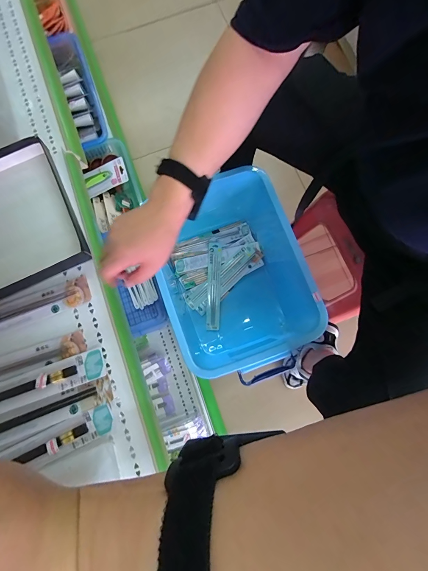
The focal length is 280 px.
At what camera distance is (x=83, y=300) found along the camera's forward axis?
0.453m

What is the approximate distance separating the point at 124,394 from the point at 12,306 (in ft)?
0.760

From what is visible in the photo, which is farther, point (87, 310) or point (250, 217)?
point (250, 217)

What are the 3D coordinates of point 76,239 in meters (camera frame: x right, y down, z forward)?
(-0.218, -0.073, 0.450)

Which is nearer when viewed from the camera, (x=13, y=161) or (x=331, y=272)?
(x=13, y=161)

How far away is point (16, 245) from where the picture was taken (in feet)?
1.524

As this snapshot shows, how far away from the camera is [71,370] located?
1.395 ft

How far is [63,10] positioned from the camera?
0.961 m

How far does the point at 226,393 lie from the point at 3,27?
107.8 centimetres

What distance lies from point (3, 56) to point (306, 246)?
3.207 ft

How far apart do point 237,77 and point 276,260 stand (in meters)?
0.703

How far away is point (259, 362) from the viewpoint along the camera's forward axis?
698mm

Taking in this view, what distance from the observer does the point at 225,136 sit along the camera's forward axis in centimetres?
36.5

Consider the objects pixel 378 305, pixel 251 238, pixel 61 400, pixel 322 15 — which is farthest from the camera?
pixel 251 238

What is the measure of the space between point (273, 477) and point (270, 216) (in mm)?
980

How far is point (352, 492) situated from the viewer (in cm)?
9.5

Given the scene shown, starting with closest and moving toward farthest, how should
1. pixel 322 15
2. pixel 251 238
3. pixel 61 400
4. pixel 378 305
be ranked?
1. pixel 322 15
2. pixel 61 400
3. pixel 378 305
4. pixel 251 238

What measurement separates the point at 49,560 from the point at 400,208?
1.379 feet

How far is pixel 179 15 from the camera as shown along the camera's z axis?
4.281 ft

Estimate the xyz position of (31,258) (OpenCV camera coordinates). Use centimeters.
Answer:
(-29.5, -4.3, 45.7)

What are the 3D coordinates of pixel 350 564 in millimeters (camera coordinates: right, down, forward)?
(39, 80, 82)

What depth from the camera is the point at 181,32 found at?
1.326 meters

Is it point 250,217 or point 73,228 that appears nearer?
point 73,228
